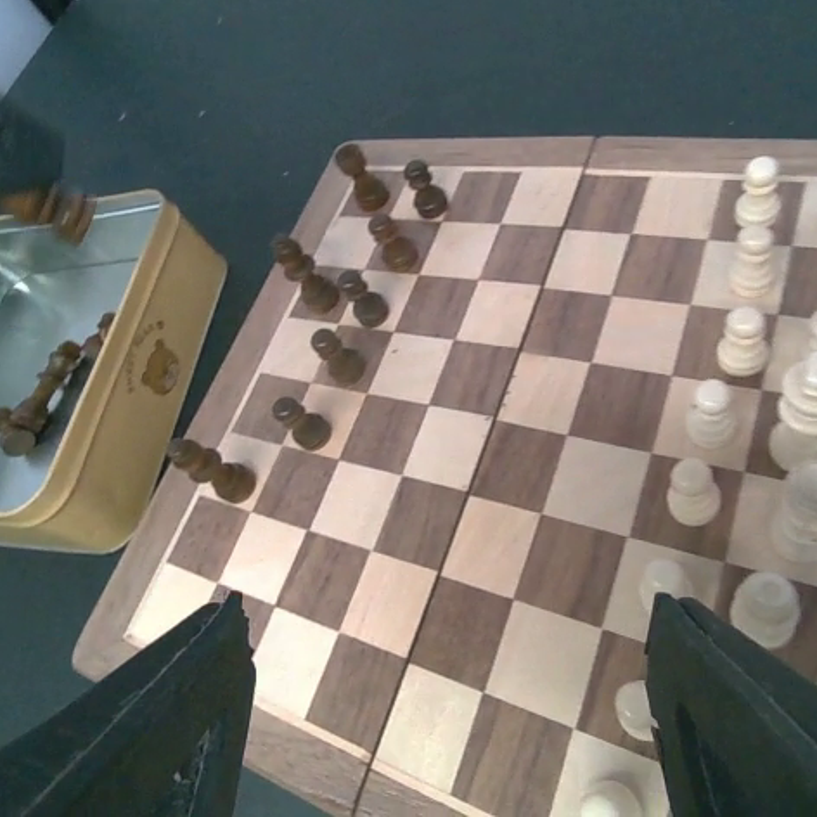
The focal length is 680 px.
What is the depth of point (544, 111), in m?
0.361
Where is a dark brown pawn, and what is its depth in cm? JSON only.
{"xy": [398, 253], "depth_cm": 30.4}
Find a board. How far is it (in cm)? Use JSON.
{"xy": [438, 566], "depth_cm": 23.8}
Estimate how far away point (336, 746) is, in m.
0.222
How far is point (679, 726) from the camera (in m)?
0.083
